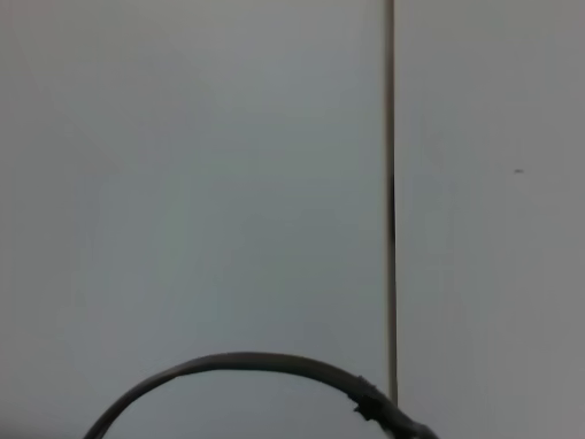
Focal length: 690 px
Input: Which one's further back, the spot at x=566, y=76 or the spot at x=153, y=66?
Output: the spot at x=153, y=66
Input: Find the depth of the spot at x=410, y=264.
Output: approx. 0.439 metres
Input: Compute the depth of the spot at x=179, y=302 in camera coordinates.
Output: approx. 0.501 metres
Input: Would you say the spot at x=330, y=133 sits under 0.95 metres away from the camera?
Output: yes
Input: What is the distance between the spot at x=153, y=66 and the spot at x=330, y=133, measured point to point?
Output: approx. 0.139 metres
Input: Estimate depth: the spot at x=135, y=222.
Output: approx. 0.508 metres
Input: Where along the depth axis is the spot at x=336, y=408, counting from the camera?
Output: approx. 0.466 metres
